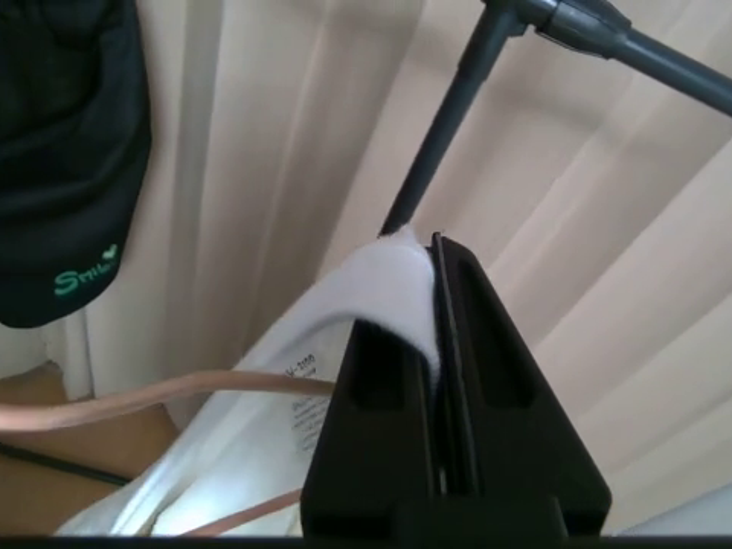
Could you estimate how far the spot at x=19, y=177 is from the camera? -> around 53.0 centimetres
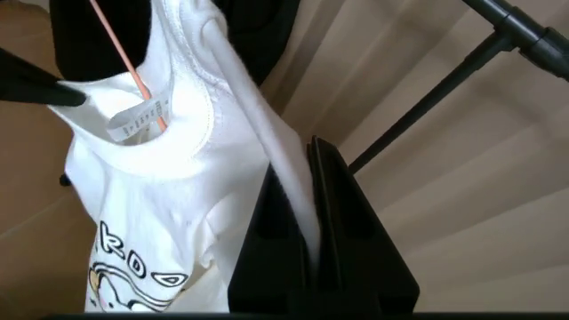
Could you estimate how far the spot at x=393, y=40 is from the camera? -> around 61.4 centimetres
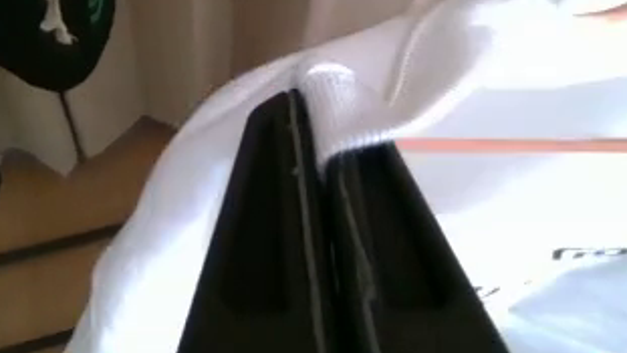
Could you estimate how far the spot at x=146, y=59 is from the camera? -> around 104.0 centimetres
